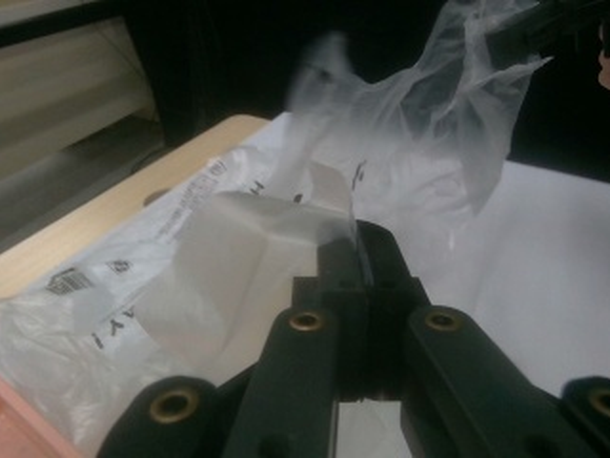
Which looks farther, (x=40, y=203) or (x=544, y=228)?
(x=40, y=203)

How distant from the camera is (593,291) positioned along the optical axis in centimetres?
36.3

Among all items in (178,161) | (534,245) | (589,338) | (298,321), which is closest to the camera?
(298,321)

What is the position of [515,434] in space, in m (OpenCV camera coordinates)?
(0.025, 0.024, 0.048)

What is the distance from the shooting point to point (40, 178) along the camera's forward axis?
1.793m

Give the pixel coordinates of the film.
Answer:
[288, 229]

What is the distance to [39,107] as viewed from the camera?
1.448m

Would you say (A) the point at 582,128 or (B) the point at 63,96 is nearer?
(A) the point at 582,128

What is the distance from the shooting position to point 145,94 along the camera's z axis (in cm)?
186.7

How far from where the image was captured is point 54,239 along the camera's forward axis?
18.65 inches

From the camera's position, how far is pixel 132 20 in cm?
138.3

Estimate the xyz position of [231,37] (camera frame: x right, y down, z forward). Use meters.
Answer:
(-0.245, -0.640, 1.381)

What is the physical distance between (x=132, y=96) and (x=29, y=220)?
0.660 meters

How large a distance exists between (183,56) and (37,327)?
4.410 ft

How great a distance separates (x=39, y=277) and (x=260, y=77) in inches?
44.73

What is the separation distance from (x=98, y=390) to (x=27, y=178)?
185.9 cm

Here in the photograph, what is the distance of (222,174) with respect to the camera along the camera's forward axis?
0.451m

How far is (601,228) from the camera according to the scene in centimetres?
42.4
